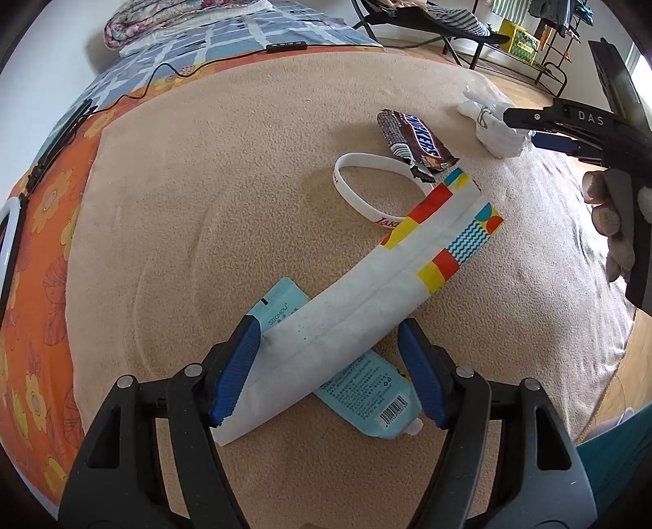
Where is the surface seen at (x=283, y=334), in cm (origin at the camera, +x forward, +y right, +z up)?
(11.2, -2.0, -3.6)

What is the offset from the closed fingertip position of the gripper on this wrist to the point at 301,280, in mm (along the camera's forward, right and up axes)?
(7, -14, 22)

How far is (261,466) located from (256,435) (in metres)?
0.020

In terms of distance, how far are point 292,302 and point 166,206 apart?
0.119m

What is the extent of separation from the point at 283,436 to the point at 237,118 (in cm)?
24.7

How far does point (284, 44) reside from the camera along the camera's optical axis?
0.983 feet

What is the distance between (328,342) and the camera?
0.354 feet

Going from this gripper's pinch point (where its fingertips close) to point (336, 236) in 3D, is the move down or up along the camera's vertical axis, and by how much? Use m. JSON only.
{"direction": "up", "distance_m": 0.047}

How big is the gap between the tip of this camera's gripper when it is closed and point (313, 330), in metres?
0.020

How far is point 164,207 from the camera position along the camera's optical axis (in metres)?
0.154

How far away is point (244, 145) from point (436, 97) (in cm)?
23.9

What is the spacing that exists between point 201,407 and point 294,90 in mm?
275

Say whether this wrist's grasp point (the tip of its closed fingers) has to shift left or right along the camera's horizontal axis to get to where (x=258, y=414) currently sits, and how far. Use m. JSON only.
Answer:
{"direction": "left", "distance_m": 0.032}

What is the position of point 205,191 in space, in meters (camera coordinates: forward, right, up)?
(0.161, -0.087, 0.047)

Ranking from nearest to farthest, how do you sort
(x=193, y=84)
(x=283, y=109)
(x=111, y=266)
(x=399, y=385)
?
(x=399, y=385), (x=111, y=266), (x=283, y=109), (x=193, y=84)

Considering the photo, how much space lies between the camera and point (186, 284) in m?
0.132

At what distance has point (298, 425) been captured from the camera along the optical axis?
0.105 metres

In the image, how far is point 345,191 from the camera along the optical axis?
0.518ft

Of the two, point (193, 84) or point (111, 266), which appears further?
point (193, 84)

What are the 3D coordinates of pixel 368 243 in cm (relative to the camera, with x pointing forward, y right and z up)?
(15.0, 2.5, 0.8)

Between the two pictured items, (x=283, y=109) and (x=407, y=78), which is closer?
(x=283, y=109)

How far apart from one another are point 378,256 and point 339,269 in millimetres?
27

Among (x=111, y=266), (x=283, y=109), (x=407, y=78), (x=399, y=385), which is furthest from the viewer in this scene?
(x=407, y=78)

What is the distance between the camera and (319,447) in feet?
0.328

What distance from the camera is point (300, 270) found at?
140 millimetres

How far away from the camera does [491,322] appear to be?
0.132m

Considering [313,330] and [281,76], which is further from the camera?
[281,76]
